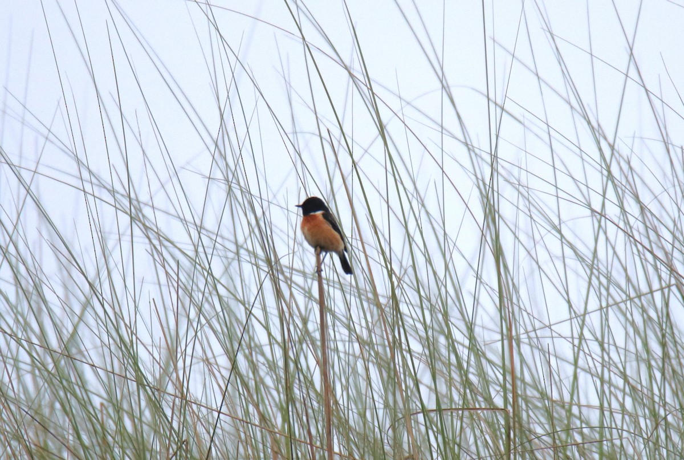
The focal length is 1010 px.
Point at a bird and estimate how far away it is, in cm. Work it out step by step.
Position in the image: (322, 230)
Edge pixels: (304, 200), (350, 273)
Size in the image = √((350 - 304)² + (273 - 200)²) = 86 px
True size ≈ 11.5 cm
Depth = focal length × true size / size in the image = 1010 × 11.5 / 86 = 135.1 cm
